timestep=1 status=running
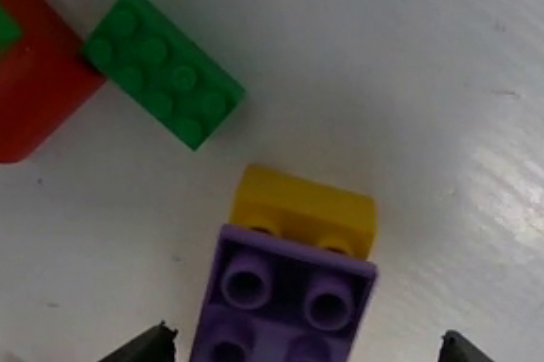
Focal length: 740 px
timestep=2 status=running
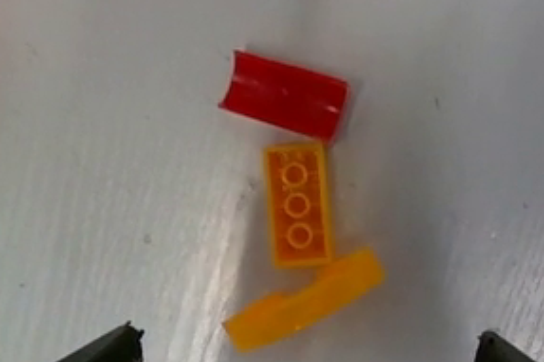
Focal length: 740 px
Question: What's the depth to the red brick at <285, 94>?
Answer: 191 millimetres

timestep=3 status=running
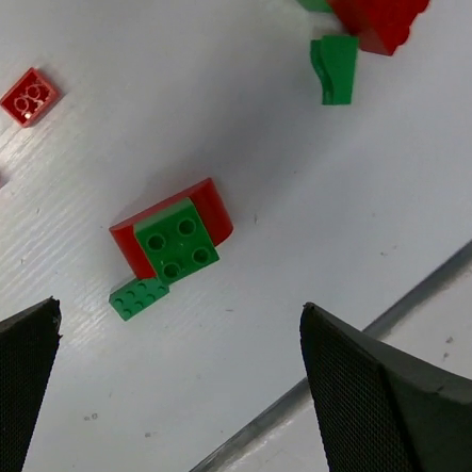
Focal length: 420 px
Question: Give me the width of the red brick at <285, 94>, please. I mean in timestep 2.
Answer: 16 millimetres

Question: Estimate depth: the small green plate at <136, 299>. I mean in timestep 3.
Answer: 239 millimetres

